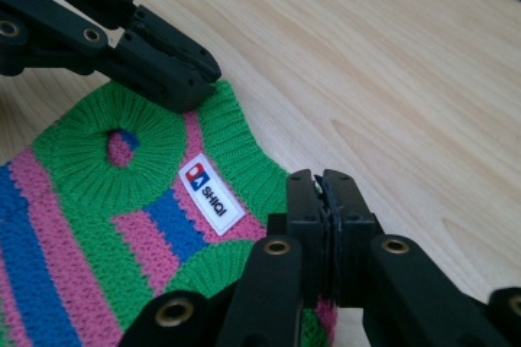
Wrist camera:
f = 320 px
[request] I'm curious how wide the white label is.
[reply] 1.4 centimeters
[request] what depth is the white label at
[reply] 12.3 centimeters
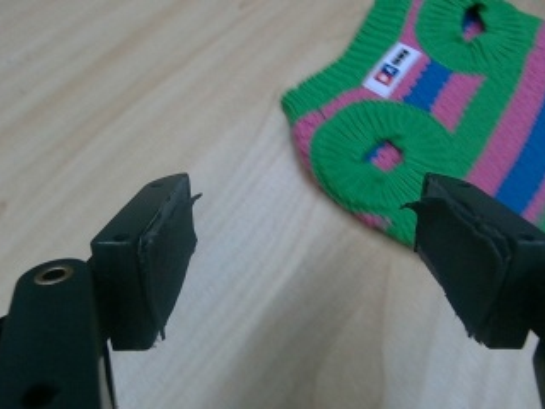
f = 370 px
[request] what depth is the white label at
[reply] 19.3 centimeters
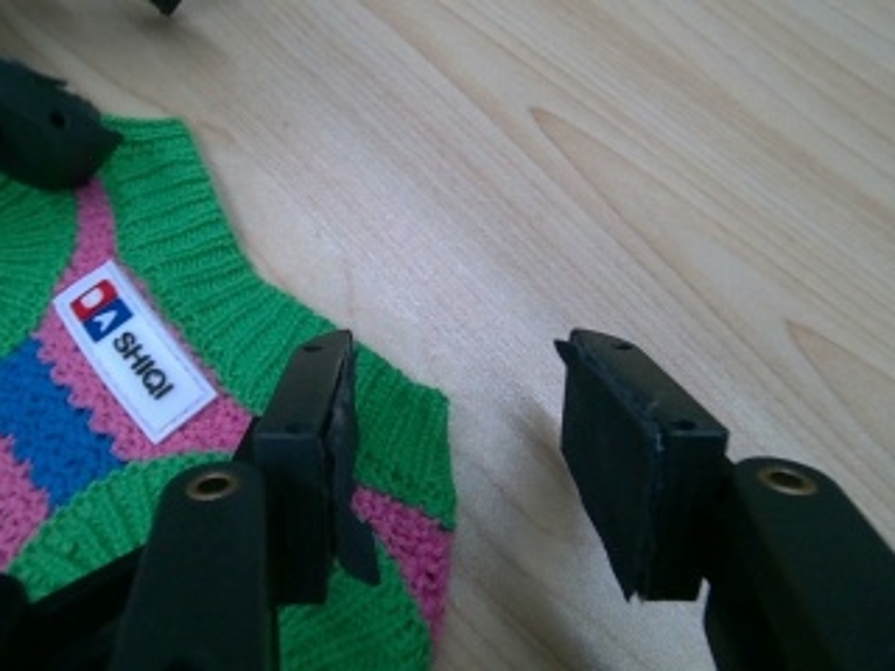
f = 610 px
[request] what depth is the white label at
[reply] 11.4 centimeters
